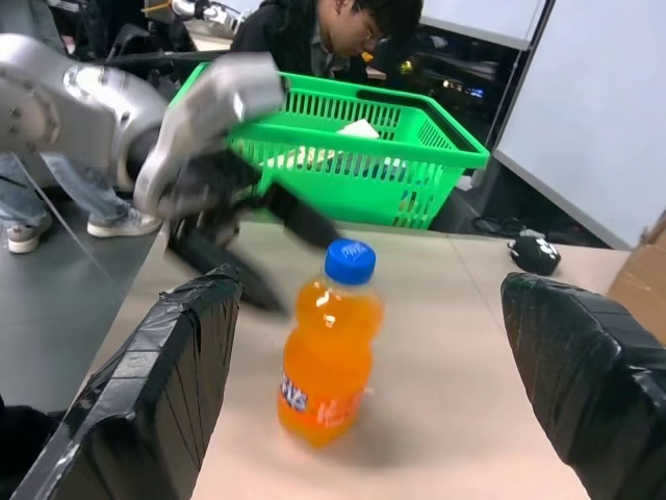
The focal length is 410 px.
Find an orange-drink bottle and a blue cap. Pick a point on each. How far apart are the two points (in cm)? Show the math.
Orange-drink bottle: pixel (327, 365), depth ≈ 25.2 cm
Blue cap: pixel (350, 260), depth ≈ 23.5 cm
Difference in the image plane ≈ 6.5 cm
Depth difference = 25.2 − 23.5 = 1.7 cm
Distance = √(difference in the image plane² + depth difference²) = √(6.5² + 1.7²) = 6.7 cm
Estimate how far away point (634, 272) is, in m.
0.430
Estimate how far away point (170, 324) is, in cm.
6.9
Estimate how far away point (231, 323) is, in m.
0.100
